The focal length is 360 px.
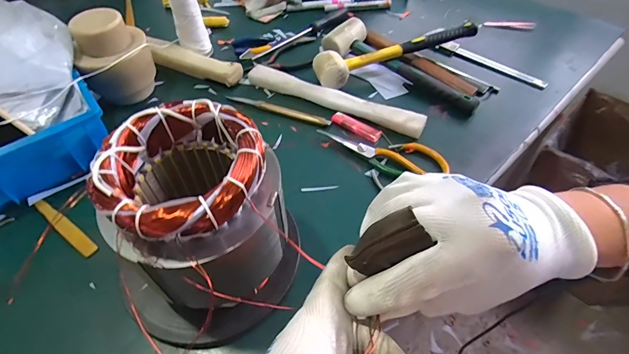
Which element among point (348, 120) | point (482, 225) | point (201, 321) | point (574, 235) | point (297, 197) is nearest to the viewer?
point (482, 225)

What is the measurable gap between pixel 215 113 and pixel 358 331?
0.209 meters

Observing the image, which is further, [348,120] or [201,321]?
[348,120]

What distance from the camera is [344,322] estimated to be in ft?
0.646

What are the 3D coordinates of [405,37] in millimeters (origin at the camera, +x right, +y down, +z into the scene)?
(214, -327, 849)

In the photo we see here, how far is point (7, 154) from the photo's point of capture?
431 mm

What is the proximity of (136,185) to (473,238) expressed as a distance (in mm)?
264

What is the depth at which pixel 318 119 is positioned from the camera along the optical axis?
55.1 cm

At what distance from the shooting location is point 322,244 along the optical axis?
0.428 metres

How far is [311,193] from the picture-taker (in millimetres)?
476

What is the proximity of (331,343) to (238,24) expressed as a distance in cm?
72.2

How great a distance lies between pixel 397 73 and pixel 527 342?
918 mm

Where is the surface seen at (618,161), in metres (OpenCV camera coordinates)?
(0.975, -0.049, 1.160)

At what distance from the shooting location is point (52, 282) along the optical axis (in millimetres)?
404

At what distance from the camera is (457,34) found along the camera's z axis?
24.41 inches

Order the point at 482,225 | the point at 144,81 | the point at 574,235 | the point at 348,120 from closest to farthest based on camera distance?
the point at 482,225, the point at 574,235, the point at 348,120, the point at 144,81

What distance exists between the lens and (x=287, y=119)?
559 millimetres

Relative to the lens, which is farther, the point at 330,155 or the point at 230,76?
the point at 230,76

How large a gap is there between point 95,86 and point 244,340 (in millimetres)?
458

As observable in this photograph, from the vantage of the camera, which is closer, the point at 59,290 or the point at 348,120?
the point at 59,290

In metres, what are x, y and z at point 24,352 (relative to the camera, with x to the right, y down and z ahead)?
(-0.285, 0.172, 0.356)

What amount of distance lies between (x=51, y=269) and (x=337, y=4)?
26.92 inches

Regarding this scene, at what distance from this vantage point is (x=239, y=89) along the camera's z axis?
61.0cm
